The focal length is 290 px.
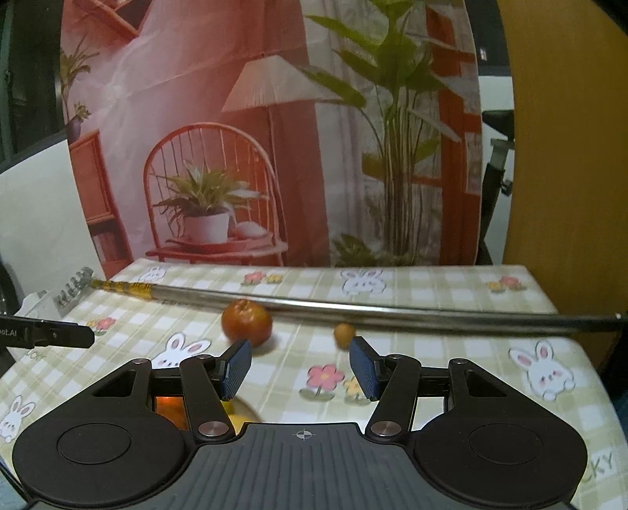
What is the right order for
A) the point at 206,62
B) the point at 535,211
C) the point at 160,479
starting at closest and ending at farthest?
the point at 160,479 < the point at 535,211 < the point at 206,62

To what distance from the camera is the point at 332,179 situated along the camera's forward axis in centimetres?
65.1

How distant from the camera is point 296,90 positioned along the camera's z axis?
55.8cm

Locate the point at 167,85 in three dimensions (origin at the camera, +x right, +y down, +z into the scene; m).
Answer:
(-0.345, -0.485, 0.581)

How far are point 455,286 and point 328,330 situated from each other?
0.732 feet

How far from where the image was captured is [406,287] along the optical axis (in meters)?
0.452

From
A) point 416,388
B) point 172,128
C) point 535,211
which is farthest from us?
point 172,128

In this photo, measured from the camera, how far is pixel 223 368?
0.101 m

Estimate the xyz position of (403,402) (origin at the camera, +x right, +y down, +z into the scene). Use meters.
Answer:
(0.026, 0.033, 0.067)

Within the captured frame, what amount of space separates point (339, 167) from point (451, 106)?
0.990ft

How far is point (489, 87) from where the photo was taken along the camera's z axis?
797 mm

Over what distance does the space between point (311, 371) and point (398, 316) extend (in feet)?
0.424

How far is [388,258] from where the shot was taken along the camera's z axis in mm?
714

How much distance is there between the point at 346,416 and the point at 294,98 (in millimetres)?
615

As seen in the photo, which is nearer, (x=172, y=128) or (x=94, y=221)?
(x=172, y=128)

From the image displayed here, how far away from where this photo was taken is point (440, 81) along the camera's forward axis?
1.590 ft

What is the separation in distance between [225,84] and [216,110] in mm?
69

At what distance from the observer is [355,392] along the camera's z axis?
0.288 meters

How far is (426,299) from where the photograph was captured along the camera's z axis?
41.2 centimetres

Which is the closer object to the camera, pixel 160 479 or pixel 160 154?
pixel 160 479

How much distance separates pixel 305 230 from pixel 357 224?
13.2 centimetres

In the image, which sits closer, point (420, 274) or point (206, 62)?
point (420, 274)

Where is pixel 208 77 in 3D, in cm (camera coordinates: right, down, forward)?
(-22.6, -47.3, 56.3)
